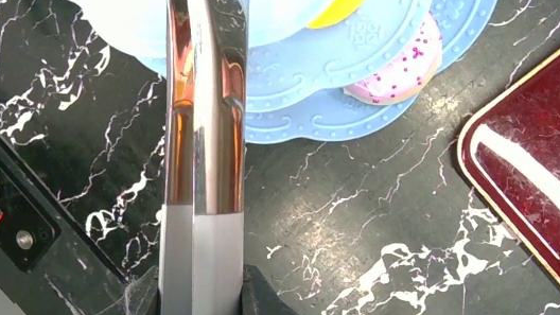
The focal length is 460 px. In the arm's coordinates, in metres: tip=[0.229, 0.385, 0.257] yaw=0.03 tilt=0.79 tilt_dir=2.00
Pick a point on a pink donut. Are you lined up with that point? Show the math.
Pink donut: pixel (398, 82)
Where the gripper would land if it went straight down: (320, 196)
Gap right in the picture: about 0.055 m
Gap up in the picture: about 0.081 m
Picture right, in the arm's axes = (cos(yaw), sin(yaw)) = (cos(0.03), sin(0.03)) = (1.000, 0.030)
Picture up, in the arm's axes = (-sin(yaw), cos(yaw)) = (-0.030, 1.000)
Move = gap right * picture right + gap up * picture up = 0.055 * (1.000, 0.030) + 0.081 * (-0.030, 1.000) = (0.053, 0.083) m
New position = tip + move = (0.229, 0.385) + (0.053, 0.083) = (0.282, 0.468) m
Distance to move = sqrt(0.053^2 + 0.083^2) = 0.098 m
Lined up (within 0.02 m)? 0.098 >= 0.02, so no
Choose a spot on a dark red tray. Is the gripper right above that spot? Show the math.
Dark red tray: pixel (535, 141)
Where the gripper would land if it went straight down: (320, 196)
Gap right in the picture: about 0.144 m
Gap up in the picture: about 0.043 m
Picture right, in the arm's axes = (cos(yaw), sin(yaw)) = (cos(0.03), sin(0.03)) = (1.000, 0.030)
Picture up, in the arm's axes = (-sin(yaw), cos(yaw)) = (-0.030, 1.000)
Move = gap right * picture right + gap up * picture up = 0.144 * (1.000, 0.030) + 0.043 * (-0.030, 1.000) = (0.143, 0.047) m
New position = tip + move = (0.229, 0.385) + (0.143, 0.047) = (0.372, 0.432) m
Distance to move = sqrt(0.143^2 + 0.047^2) = 0.151 m
Lined up (within 0.02 m)? 0.151 >= 0.02, so no
